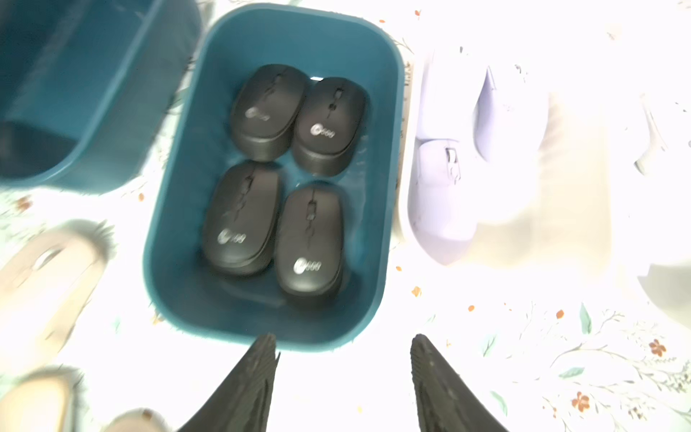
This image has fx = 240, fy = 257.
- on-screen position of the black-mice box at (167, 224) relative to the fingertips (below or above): above
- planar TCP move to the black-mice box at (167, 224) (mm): left 130 / up 1
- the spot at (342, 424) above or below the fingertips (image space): below
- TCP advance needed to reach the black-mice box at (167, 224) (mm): 91
